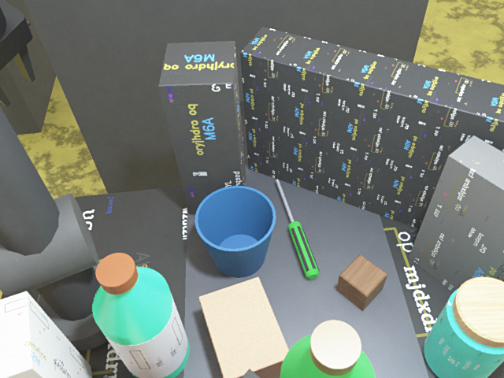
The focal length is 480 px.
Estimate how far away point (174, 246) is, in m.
0.58
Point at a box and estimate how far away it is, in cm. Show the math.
Pixel: (244, 331)
Edges: (213, 345), (277, 324)
Apparent size = √((277 - 213)² + (345 - 324)²) = 67 px
Real size ≈ 6.5 cm
Depth = focal length × real size / apparent size = 480 × 6.5 / 67 = 46.6 cm
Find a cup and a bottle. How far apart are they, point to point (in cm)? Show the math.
Cup: pixel (236, 228), depth ≈ 58.0 cm
Bottle: pixel (139, 318), depth ≈ 38.5 cm
Difference in the image plane ≈ 9.1 cm
Depth difference = 58.0 - 38.5 = 19.5 cm
Straight-line distance = √(difference in the image plane² + depth difference²) = √(9.1² + 19.5²) = 21.5 cm
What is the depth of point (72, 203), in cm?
41.7
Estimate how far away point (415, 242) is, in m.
0.54
